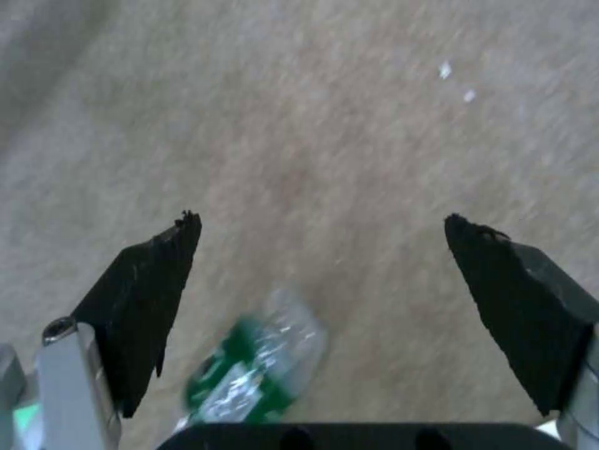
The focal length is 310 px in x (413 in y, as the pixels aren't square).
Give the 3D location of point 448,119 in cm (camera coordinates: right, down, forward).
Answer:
(13.7, -7.3, 28.1)

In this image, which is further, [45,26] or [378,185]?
[45,26]

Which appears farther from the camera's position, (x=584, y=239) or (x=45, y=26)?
(x=45, y=26)

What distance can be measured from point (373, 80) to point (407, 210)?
108 mm

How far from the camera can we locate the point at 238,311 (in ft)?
0.845

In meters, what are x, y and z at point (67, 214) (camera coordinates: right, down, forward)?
(-0.236, -0.008, 0.306)

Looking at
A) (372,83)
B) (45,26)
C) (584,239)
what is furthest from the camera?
(45,26)

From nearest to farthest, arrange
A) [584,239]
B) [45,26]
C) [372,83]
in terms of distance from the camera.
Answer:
[584,239], [372,83], [45,26]

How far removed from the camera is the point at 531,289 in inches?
3.21

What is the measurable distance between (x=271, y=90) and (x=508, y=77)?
22.8cm

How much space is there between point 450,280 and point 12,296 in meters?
0.397

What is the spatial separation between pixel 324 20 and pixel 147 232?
247 millimetres

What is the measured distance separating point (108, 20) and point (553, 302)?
47.2 cm

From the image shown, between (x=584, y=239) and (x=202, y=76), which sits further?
(x=202, y=76)

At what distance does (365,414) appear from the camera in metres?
0.226

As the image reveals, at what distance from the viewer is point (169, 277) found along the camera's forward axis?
0.097 m

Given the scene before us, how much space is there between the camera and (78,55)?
14.37 inches

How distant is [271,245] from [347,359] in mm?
96

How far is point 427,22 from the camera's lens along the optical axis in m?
0.315

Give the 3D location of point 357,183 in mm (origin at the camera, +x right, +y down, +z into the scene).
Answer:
(52, -28, 275)

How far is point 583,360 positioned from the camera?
0.070m

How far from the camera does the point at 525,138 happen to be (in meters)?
0.267

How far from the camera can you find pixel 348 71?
31.0cm
